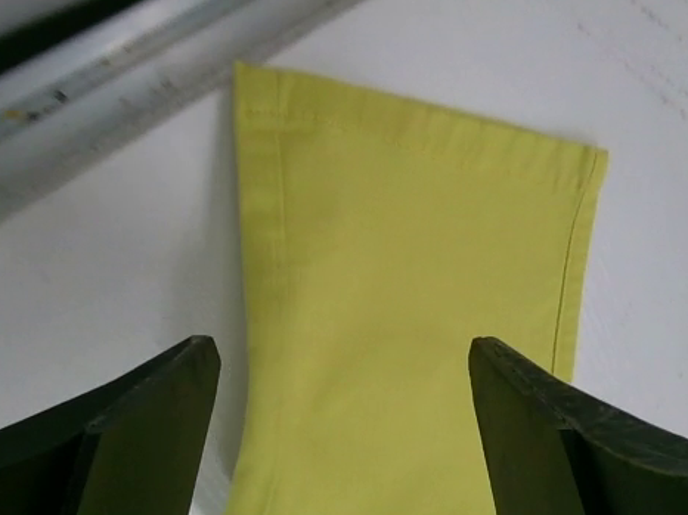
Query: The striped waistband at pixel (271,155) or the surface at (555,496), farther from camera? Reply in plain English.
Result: I can't answer that: there isn't a striped waistband in the photo.
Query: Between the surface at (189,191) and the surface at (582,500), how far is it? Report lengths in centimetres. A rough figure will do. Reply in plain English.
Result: Roughly 17 cm.
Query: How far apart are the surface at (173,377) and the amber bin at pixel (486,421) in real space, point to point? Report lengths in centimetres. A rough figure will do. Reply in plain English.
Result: This image doesn't seem to have an amber bin in it.
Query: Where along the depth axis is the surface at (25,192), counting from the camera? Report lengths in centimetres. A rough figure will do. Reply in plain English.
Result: It's about 19 cm away.
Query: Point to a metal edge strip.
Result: (182,40)
